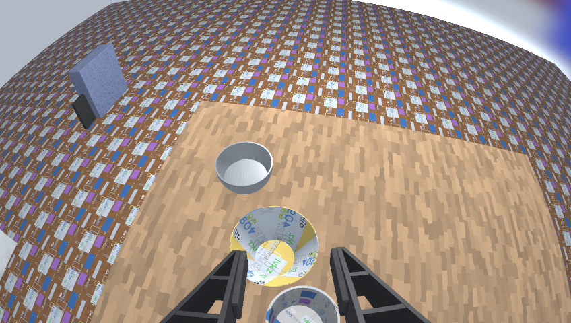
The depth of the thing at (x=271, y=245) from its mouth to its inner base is 2.2 in.
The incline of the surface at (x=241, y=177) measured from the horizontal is 0°.
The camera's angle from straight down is 41°.
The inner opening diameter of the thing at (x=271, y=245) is 5.0 in.
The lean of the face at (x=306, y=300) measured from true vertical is 4°.
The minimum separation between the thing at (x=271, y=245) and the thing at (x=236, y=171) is 2.4 in.
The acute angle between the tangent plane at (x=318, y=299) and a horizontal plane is 88°.
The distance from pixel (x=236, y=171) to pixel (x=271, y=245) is 6.7 in.
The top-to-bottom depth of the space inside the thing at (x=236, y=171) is 1.6 in.
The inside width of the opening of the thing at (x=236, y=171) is 4.0 in.
